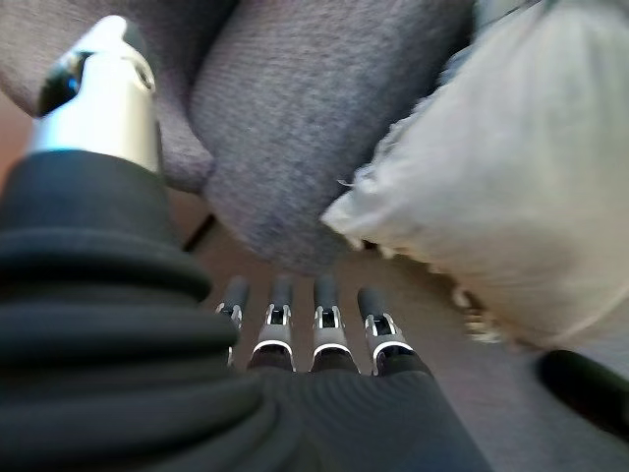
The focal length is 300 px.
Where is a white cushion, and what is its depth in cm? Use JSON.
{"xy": [531, 187], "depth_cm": 29.6}
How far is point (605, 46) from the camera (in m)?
0.276
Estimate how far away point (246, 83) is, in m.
0.501
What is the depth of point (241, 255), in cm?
105.6
